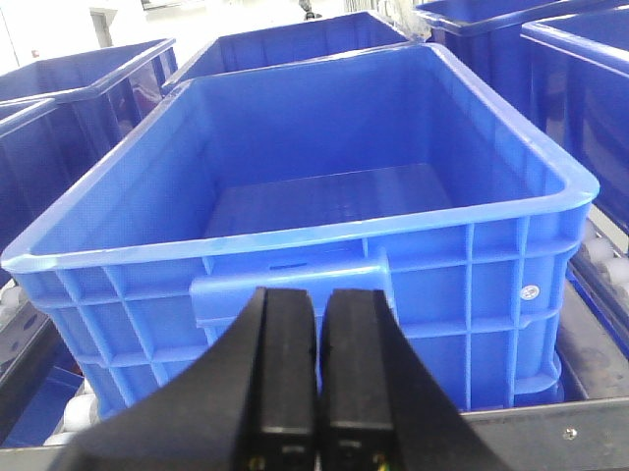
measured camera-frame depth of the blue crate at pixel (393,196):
58.2 centimetres
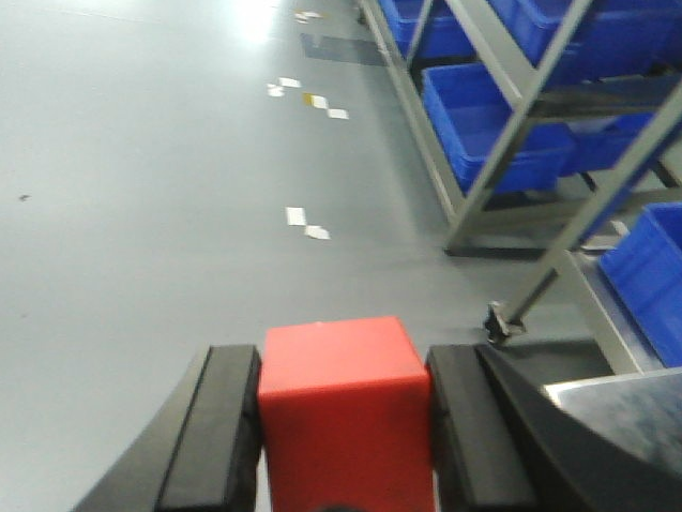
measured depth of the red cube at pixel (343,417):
10.3 centimetres
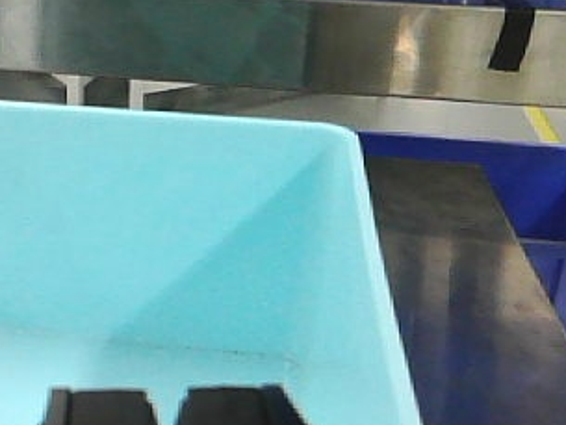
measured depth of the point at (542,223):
131.9 centimetres
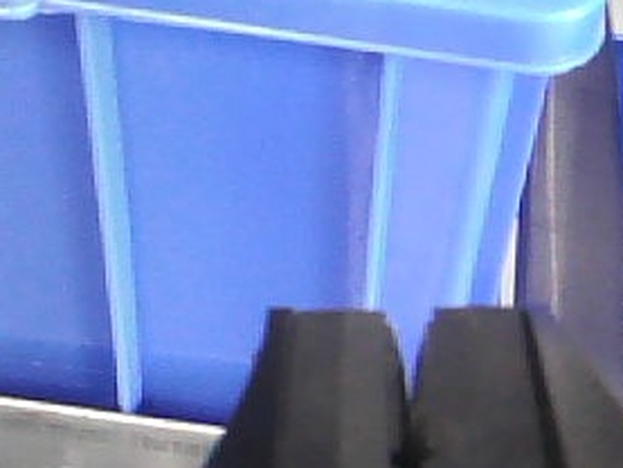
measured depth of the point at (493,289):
29.2 centimetres
